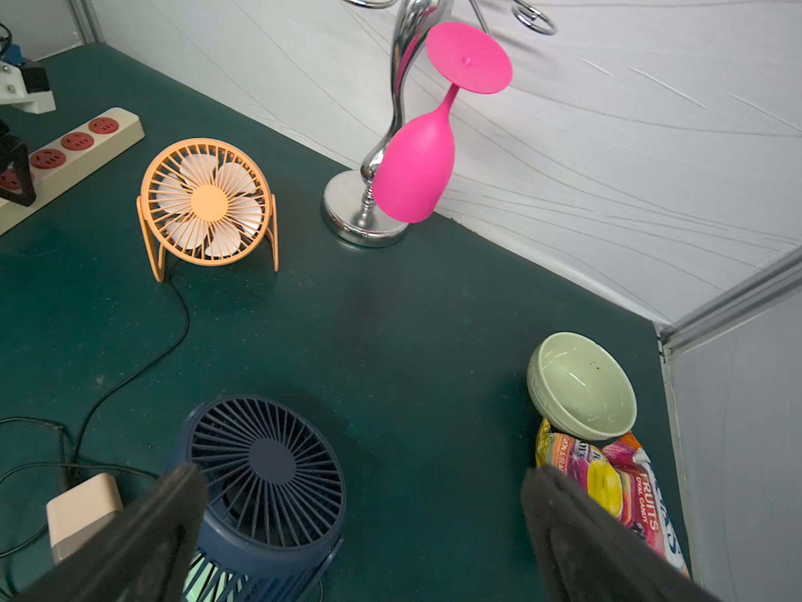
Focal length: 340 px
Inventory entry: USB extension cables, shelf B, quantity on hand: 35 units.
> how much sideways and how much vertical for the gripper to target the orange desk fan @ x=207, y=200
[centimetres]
17.5 cm left / 0.5 cm up.
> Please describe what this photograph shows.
The photograph shows a dark green work surface bordered by white panels, holding two small fans, a power strip, a metal stand with an upside-down pink goblet, a pale green bowl and a colourful candy packet, with dark gripper fingers in the foreground.
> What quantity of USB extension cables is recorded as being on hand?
35 units
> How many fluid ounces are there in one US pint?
There are 16 US fluid ounces in one US pint.
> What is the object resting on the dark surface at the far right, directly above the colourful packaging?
A pale green bowl
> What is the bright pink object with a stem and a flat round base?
It is a pink goblet, hanging upside down.
